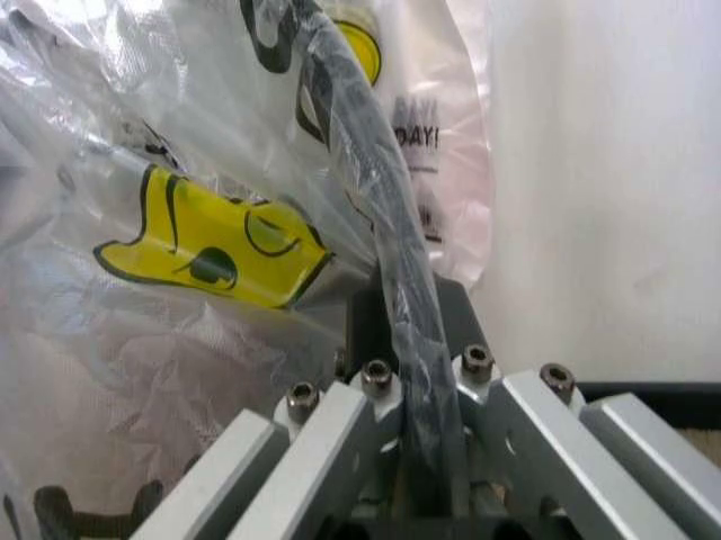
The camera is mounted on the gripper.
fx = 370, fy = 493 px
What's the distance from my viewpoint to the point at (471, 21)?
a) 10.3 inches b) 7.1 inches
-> a
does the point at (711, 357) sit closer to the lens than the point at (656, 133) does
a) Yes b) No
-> b
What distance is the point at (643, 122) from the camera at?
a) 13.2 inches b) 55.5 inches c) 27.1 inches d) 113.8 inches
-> a
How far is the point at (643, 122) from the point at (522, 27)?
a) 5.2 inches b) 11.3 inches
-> a
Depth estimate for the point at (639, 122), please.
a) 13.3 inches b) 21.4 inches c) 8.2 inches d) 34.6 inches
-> a
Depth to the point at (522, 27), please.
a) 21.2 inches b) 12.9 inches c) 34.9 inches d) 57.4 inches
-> b
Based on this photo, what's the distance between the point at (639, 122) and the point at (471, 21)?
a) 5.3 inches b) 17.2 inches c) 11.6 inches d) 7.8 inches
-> d
